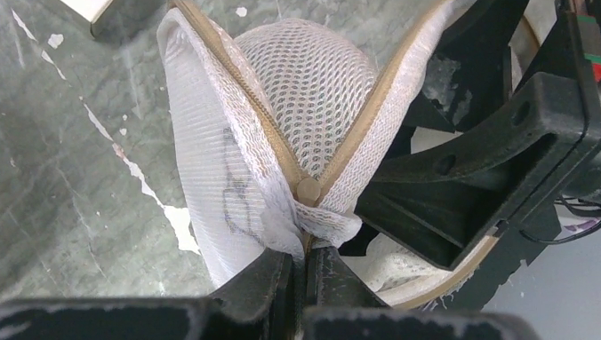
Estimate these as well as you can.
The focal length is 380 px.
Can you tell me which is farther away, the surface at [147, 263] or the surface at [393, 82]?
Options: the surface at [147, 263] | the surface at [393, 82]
the surface at [147, 263]
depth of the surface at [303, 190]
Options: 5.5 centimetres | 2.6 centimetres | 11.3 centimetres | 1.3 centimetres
11.3 centimetres
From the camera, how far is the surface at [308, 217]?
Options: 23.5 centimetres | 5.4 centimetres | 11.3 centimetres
11.3 centimetres
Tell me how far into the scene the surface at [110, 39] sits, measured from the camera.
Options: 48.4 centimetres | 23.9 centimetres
23.9 centimetres
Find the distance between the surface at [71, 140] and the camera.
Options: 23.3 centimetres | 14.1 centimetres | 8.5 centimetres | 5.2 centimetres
23.3 centimetres
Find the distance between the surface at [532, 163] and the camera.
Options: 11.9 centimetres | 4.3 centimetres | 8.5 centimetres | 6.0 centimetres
11.9 centimetres
